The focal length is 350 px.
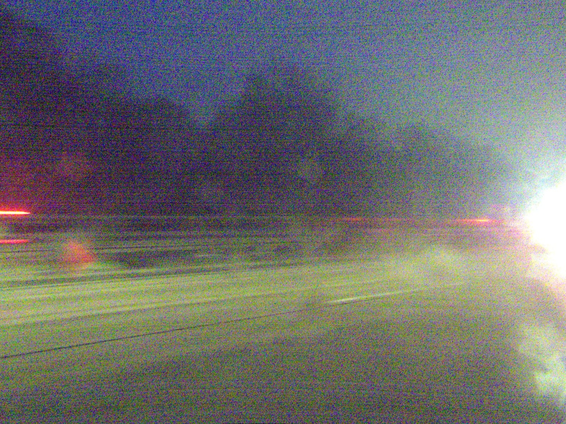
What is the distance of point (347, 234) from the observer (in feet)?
44.2

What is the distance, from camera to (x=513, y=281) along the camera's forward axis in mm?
8006

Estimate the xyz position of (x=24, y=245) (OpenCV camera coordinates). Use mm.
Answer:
(-5993, 742, 7743)

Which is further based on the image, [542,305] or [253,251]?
[253,251]

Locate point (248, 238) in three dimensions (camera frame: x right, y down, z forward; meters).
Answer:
(-1.10, 0.81, 11.03)

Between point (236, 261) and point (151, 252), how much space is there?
7.93ft

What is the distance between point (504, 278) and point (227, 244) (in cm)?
722

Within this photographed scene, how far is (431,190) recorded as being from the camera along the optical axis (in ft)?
142

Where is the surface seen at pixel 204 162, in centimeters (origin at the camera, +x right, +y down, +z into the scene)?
(-1014, -615, 4470)

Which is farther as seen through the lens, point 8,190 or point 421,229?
point 8,190

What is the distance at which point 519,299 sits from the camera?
632 cm

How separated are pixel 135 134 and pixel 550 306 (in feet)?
219

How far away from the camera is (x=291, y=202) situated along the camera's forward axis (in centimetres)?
4385

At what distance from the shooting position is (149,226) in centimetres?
947

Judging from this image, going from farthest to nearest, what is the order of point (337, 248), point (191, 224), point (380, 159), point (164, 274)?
point (380, 159)
point (337, 248)
point (191, 224)
point (164, 274)

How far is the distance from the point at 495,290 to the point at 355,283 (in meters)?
2.60

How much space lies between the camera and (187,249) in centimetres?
1031

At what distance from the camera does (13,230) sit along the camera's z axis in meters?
7.78

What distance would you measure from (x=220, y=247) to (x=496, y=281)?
729 centimetres

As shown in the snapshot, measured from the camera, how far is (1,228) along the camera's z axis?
909 centimetres

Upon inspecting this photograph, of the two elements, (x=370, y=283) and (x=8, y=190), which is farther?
(x=8, y=190)

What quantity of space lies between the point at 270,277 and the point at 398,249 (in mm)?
7856

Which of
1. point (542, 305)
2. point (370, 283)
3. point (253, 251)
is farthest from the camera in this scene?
point (253, 251)
